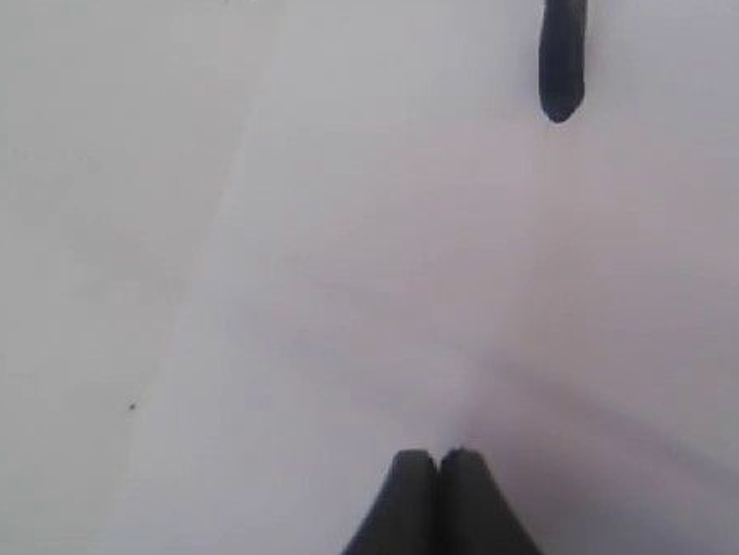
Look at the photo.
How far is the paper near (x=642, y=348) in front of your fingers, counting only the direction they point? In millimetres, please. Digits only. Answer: 30
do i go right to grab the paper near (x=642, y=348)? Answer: Yes
